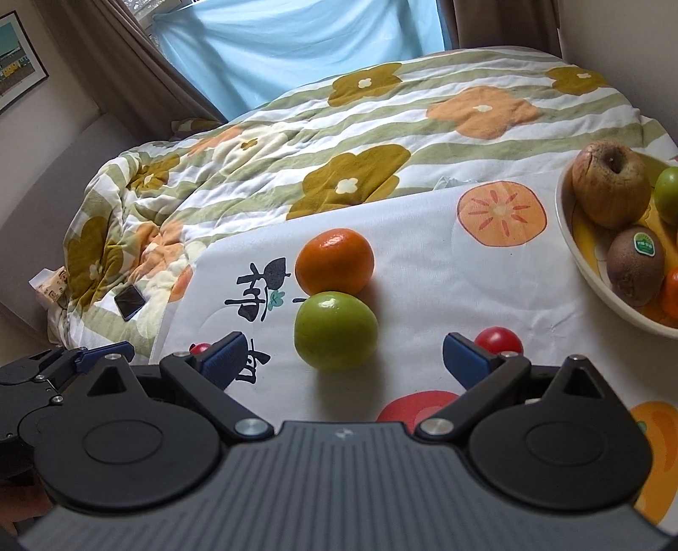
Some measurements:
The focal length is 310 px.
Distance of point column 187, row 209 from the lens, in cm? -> 89.7 centimeters
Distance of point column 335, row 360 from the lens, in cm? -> 19.9 centimeters
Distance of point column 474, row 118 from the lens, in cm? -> 67.2 centimeters
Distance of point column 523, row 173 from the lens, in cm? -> 52.6 centimeters
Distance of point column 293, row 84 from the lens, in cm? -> 138.1 centimeters
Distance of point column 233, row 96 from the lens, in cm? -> 142.5 centimeters
